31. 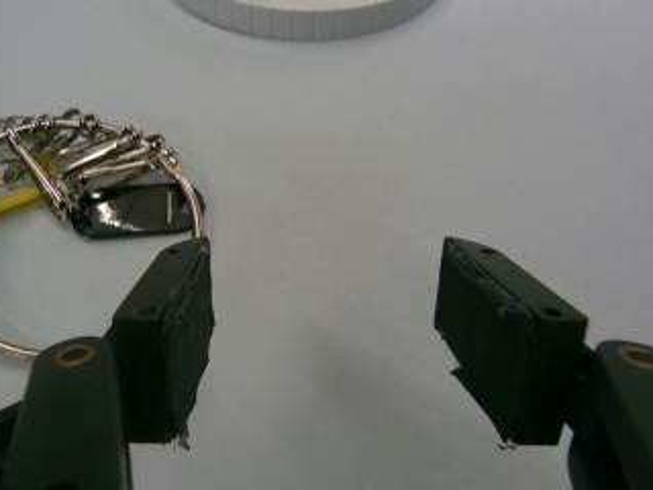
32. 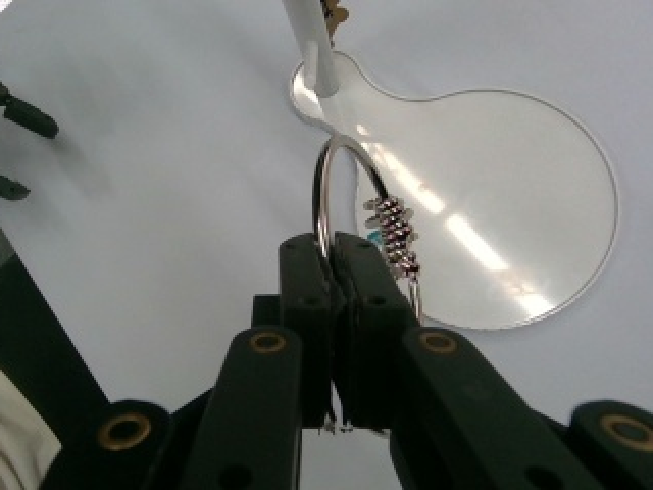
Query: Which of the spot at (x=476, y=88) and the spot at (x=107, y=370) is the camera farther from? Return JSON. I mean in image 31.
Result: {"result": "spot at (x=476, y=88)"}
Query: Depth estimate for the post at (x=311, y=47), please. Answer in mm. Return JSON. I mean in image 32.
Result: {"result_mm": 276}
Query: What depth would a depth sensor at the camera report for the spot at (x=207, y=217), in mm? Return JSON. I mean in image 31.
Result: {"result_mm": 162}
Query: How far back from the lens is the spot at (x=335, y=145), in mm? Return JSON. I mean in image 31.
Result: {"result_mm": 185}
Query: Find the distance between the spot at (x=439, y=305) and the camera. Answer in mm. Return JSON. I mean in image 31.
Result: {"result_mm": 98}
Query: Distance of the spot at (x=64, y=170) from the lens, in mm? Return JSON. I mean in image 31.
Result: {"result_mm": 150}
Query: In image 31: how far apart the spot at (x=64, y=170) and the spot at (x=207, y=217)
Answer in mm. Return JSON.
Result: {"result_mm": 53}
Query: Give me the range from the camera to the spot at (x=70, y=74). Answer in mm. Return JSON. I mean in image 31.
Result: {"result_mm": 194}
